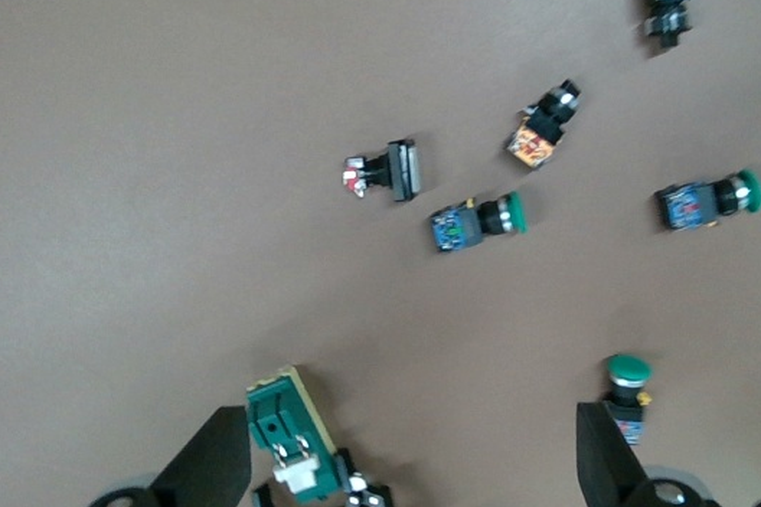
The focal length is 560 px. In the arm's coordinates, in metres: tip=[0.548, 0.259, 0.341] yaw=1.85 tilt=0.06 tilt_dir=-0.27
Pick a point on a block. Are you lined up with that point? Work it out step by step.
Block: pixel (287, 432)
Where the gripper would land: (445, 220)
Offset right in the image ≈ -0.141 m
Offset up in the image ≈ -0.185 m
Image right, in the arm's axes = (cos(yaw), sin(yaw)) = (cos(1.85), sin(1.85)) = (-0.276, 0.961)
Image up, in the arm's axes = (-sin(yaw), cos(yaw)) = (-0.961, -0.276)
Move = offset right × image right + offset up × image up = -0.141 × (-0.276, 0.961) + (-0.185) × (-0.961, -0.276) = (0.217, -0.084) m
New position = tip + move = (0.548, 0.259) + (0.217, -0.084) = (0.765, 0.175) m
Length of the move = √(0.217² + (-0.084)²) = 0.233 m
Lined up (within 0.02 m)? 0.233 ≥ 0.02, so no
